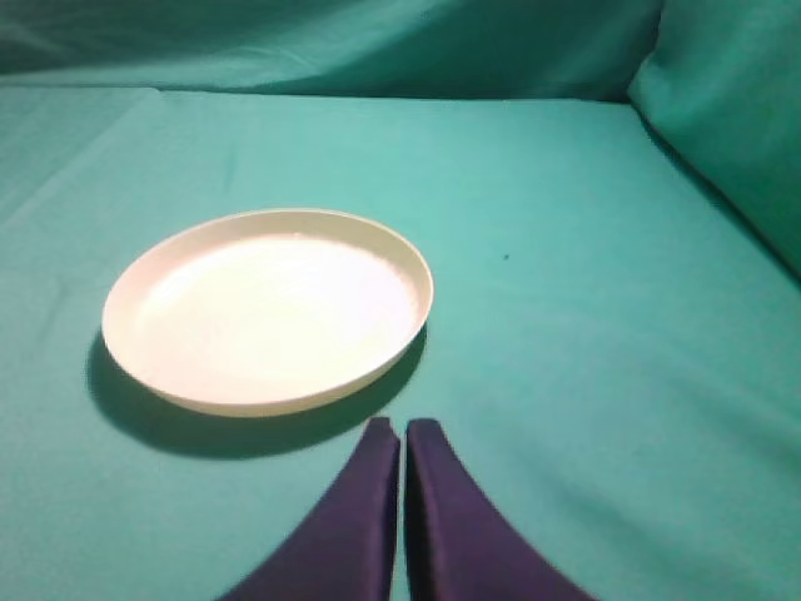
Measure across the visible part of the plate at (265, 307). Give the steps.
Real span ~ 17.9 cm
Edge pixels: (101, 330), (434, 297)
Apparent span = sqrt((434 - 101)**2 + (330 - 297)**2) = 335 px
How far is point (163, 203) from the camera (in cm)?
48.2
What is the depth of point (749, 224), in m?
0.456
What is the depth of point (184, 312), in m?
0.369
